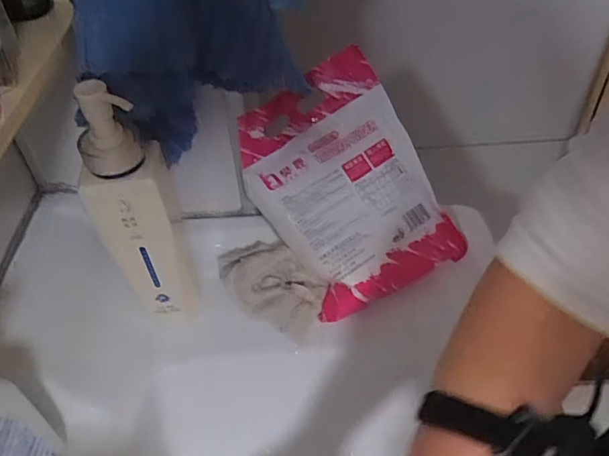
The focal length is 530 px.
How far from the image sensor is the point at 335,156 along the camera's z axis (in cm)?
53.4

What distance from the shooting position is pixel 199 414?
488 mm

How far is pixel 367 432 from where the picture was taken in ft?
1.636

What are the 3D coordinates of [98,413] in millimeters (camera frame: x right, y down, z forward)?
(-179, 161, 457)

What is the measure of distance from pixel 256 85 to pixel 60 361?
0.293 m

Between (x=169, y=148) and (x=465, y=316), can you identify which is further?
(x=169, y=148)

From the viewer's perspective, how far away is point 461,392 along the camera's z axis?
316 millimetres

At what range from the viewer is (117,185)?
1.260 ft

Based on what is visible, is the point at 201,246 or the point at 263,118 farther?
the point at 201,246

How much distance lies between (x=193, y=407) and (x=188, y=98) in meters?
0.277

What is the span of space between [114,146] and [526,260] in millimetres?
286

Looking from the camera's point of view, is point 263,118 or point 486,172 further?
point 486,172

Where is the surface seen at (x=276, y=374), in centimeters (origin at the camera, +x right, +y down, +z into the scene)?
(-2.6, 13.9, 50.0)

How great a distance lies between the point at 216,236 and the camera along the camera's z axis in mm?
578

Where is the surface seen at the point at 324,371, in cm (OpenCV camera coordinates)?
(1.9, 13.6, 50.2)

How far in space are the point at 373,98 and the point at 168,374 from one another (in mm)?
329

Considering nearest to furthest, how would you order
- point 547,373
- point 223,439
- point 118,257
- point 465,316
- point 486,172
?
point 547,373 < point 465,316 < point 118,257 < point 223,439 < point 486,172

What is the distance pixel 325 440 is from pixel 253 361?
0.101 meters

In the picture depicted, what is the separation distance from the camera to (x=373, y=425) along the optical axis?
0.499 metres

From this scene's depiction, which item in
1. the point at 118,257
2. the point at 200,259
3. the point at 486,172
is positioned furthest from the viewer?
the point at 486,172

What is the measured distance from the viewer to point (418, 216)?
537 millimetres

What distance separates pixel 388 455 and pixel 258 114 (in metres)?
0.346

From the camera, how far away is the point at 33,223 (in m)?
0.520
